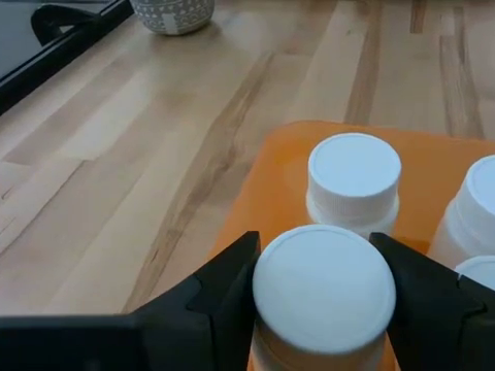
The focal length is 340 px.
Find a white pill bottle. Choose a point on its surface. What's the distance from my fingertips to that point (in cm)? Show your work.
Where the fingertips would meet: at (316, 247), depth ≈ 11.0 cm
White pill bottle: at (325, 292), depth ≈ 8.6 cm
Forward = object depth - fingertip depth = 8.6 - 11.0 = -2.4 cm
Right of the fingertips ≈ 0.0 cm
Down from the fingertips ≈ 0.8 cm
Total distance = √(forward² + right² + down²) = √((-2.4)² + 0.0² + 0.8²) = 2.5 cm
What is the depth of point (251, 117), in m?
0.29
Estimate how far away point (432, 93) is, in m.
0.29
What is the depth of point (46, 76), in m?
0.37
